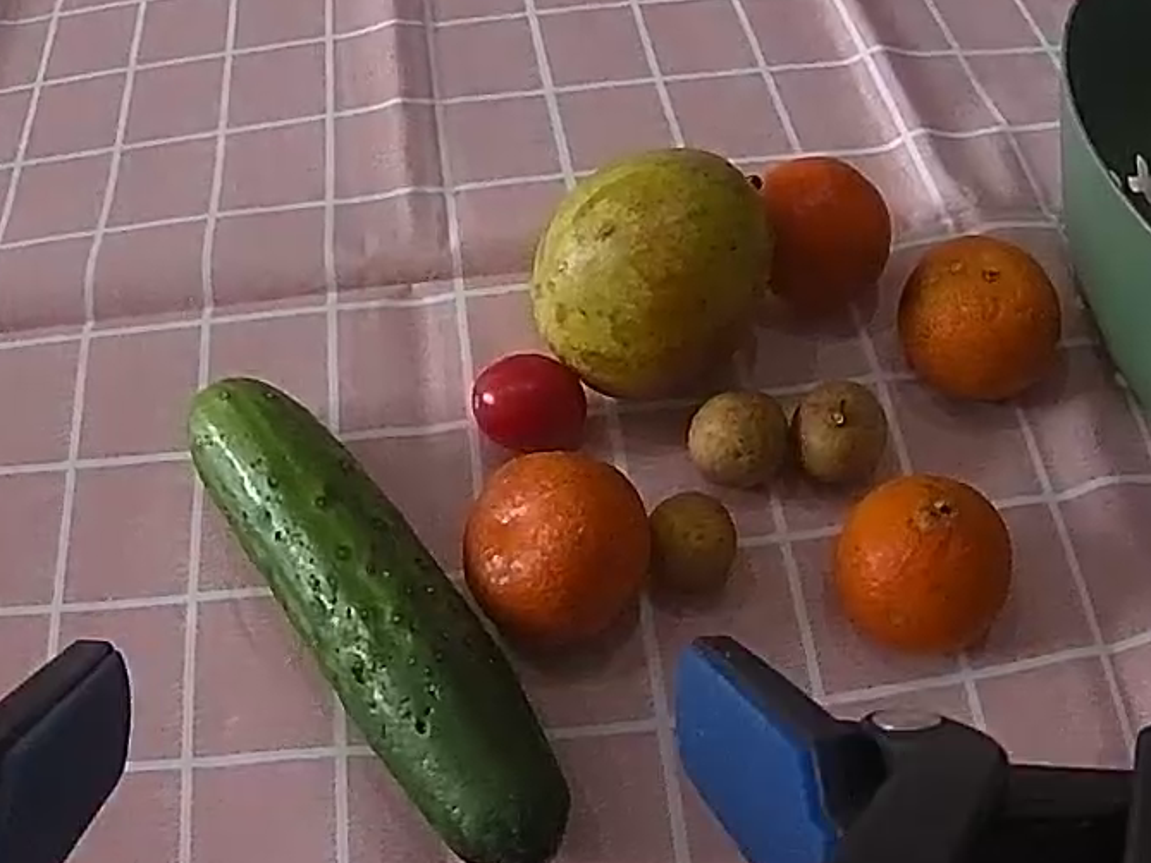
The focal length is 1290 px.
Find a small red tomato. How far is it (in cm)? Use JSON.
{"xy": [523, 401], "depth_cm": 32.8}
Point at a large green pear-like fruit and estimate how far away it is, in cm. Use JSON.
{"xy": [647, 277], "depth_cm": 30.6}
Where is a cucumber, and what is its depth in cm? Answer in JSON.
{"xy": [389, 626], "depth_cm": 27.5}
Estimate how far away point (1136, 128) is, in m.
0.36
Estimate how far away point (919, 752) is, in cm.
9.4
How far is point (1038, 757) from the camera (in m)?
0.27
